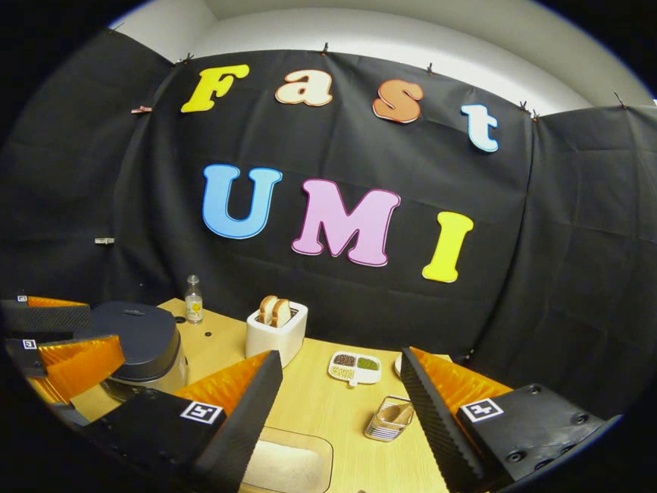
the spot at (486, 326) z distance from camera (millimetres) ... 916
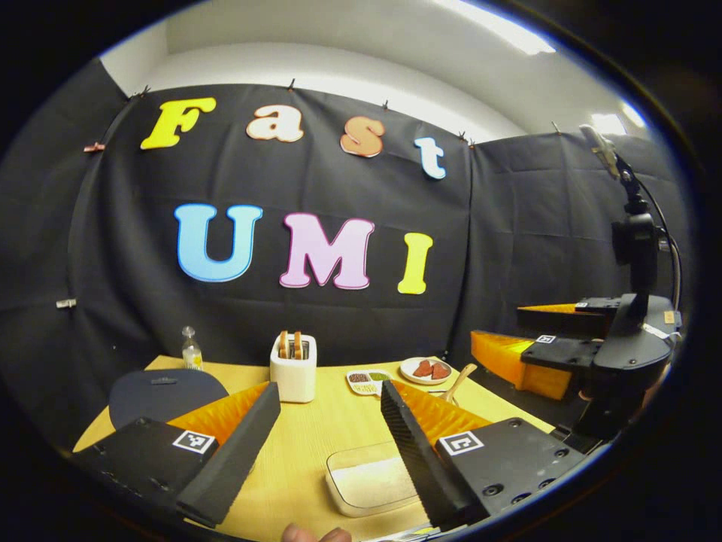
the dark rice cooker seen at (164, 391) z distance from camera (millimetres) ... 285
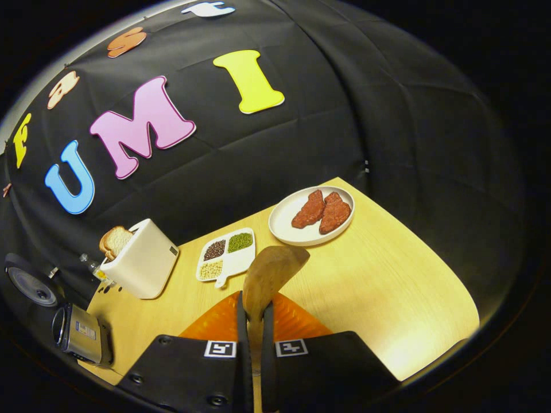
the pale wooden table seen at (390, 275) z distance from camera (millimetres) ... 221
